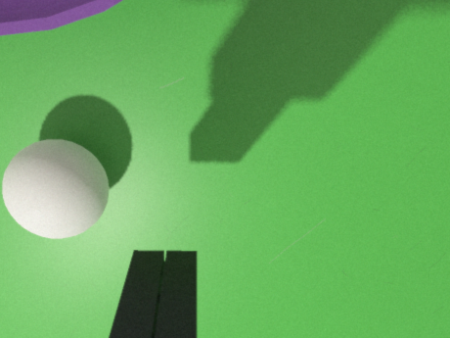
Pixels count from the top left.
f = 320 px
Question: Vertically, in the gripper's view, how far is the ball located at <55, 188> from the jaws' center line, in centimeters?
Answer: up 2

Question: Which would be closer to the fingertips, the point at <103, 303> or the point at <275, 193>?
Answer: point at <275, 193>

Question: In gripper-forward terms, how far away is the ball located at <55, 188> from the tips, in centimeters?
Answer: 1

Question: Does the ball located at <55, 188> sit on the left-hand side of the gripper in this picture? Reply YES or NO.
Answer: YES

